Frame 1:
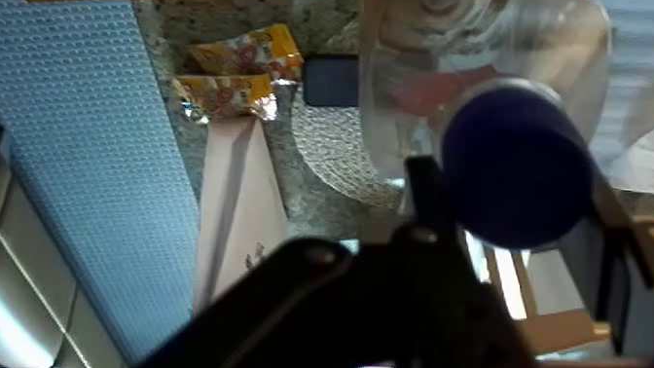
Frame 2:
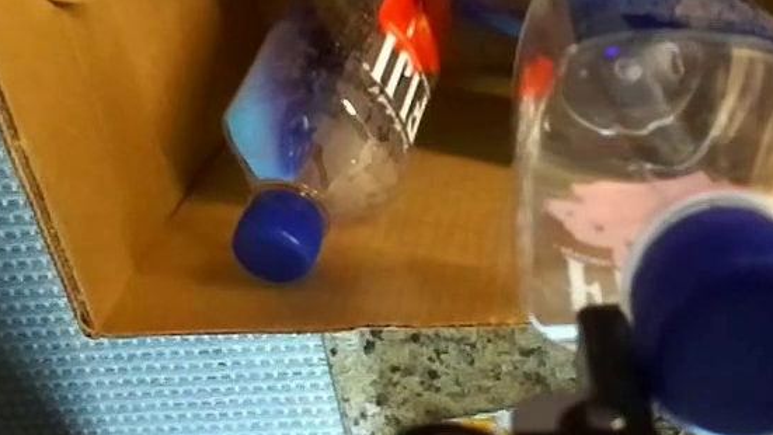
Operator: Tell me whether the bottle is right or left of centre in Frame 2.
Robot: right
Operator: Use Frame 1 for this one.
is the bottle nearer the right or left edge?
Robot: right
